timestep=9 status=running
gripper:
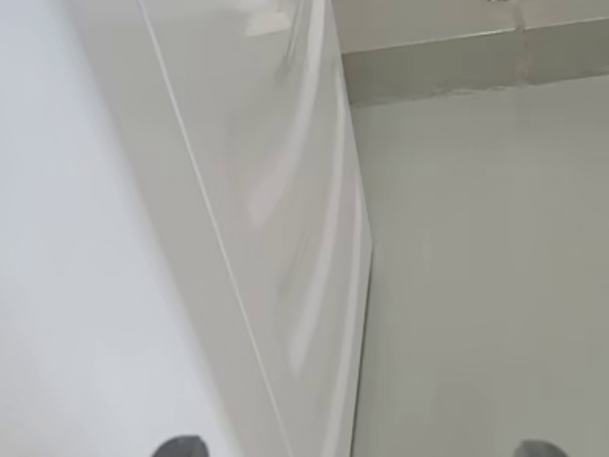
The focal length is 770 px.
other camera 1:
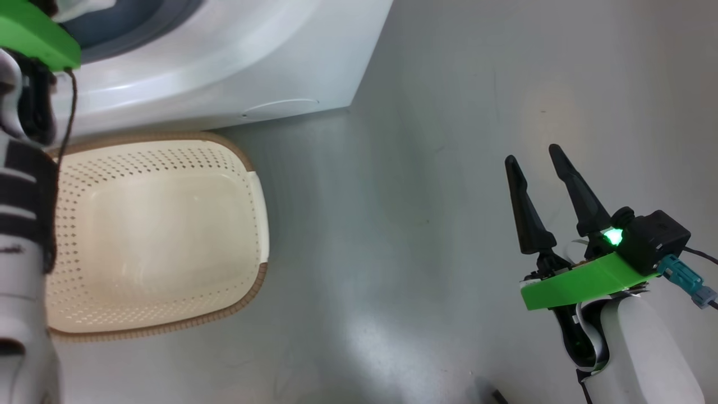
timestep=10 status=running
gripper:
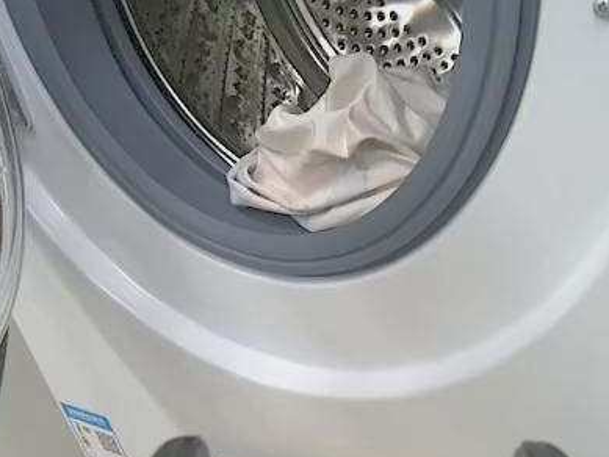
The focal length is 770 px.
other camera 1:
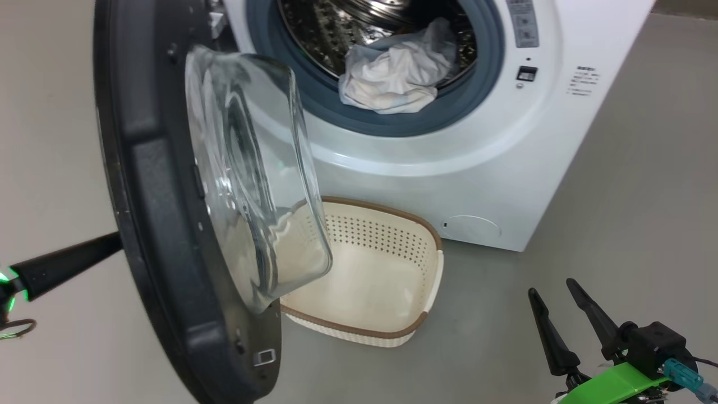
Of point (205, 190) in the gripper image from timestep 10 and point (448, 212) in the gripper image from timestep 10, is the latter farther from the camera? No.
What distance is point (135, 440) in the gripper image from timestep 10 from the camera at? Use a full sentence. Looking through the camera, point (135, 440) in the gripper image from timestep 10 is about 60.1 cm away.
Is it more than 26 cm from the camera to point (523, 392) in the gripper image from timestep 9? Yes.
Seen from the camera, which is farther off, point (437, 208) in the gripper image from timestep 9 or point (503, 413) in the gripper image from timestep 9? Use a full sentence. Between point (437, 208) in the gripper image from timestep 9 and point (503, 413) in the gripper image from timestep 9, the object deeper in the scene is point (437, 208) in the gripper image from timestep 9.
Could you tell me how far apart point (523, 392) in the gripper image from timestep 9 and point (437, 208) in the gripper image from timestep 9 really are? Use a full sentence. Taking depth into account, point (523, 392) in the gripper image from timestep 9 and point (437, 208) in the gripper image from timestep 9 are 23.8 cm apart.
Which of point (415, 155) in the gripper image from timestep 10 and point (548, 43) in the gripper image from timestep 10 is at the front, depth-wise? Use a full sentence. In the depth comparison of point (415, 155) in the gripper image from timestep 10 and point (548, 43) in the gripper image from timestep 10, the closer one is point (548, 43) in the gripper image from timestep 10.
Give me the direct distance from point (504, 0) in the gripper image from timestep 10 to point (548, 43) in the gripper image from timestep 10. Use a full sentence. Measured in 3D, the distance from point (504, 0) in the gripper image from timestep 10 to point (548, 43) in the gripper image from timestep 10 is 2.4 cm.
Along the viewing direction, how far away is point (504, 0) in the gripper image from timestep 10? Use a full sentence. Point (504, 0) in the gripper image from timestep 10 sits 30.2 cm from the camera.
